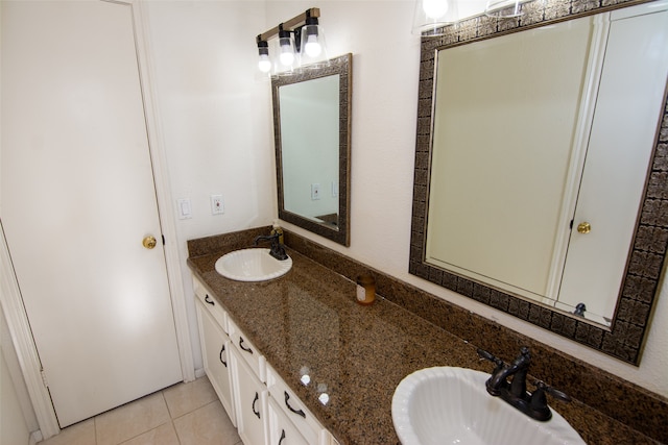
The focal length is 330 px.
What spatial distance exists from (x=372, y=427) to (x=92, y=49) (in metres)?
1.88

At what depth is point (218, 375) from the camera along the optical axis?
1.84 meters

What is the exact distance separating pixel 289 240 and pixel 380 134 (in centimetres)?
97

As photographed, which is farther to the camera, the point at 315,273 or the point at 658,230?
the point at 315,273

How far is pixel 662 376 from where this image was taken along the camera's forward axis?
0.77 metres

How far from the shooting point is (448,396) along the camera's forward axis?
0.96m

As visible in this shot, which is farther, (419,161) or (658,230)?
(419,161)

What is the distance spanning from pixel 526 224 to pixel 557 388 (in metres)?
0.46

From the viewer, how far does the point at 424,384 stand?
3.09ft

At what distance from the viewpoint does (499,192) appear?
3.33ft

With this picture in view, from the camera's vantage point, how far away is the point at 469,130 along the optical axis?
105cm

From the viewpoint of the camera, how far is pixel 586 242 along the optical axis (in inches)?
33.5

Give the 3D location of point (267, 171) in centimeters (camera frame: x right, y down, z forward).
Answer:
(-42, -32, 211)

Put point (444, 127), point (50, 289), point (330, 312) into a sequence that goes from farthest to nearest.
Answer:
point (50, 289), point (330, 312), point (444, 127)

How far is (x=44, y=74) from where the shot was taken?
56.4 inches

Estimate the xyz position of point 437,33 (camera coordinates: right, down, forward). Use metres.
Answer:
(0.33, -0.60, 1.06)

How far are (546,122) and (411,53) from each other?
52 cm

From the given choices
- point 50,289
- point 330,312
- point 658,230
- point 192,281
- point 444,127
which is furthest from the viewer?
point 192,281

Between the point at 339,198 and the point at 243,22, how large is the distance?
3.79 ft

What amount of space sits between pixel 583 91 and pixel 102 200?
6.42 ft

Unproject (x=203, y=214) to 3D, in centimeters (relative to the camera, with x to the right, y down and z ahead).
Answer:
(-76, -5, 193)

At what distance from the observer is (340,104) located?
4.81ft
